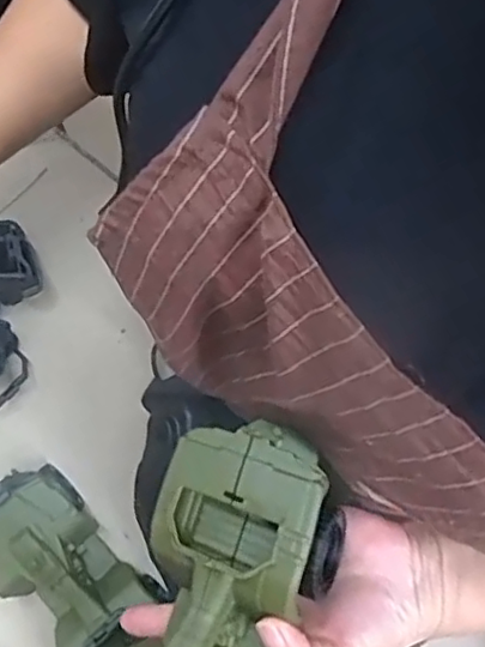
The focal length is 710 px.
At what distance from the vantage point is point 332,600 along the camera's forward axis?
0.36 meters

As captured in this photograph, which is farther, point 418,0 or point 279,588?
point 279,588

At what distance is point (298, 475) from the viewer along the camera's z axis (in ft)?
1.11

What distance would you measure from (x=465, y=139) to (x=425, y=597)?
0.881ft

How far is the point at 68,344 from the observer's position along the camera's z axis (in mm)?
597

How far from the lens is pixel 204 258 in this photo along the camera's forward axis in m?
0.25

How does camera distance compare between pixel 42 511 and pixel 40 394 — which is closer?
pixel 42 511

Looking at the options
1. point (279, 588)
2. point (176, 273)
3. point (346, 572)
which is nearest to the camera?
point (176, 273)

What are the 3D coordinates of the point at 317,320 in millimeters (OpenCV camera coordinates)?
(23, -1, 226)

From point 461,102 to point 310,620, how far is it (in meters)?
0.27

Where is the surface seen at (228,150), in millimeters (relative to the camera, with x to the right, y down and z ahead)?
(-5, -54, 218)

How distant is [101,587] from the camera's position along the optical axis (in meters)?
0.54

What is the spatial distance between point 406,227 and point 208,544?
0.749 ft

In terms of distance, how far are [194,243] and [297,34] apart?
0.09 metres

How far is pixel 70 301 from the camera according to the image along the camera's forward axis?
1.944 ft

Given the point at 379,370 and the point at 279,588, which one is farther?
the point at 279,588

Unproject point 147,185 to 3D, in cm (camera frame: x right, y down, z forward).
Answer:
(-3.3, -4.8, 24.3)

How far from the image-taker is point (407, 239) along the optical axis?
0.19 metres

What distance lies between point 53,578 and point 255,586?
225mm

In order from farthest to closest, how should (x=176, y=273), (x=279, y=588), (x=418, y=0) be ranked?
1. (x=279, y=588)
2. (x=176, y=273)
3. (x=418, y=0)

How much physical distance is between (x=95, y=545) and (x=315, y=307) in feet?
1.34

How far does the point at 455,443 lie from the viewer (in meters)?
0.23

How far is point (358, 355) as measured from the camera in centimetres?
22.2
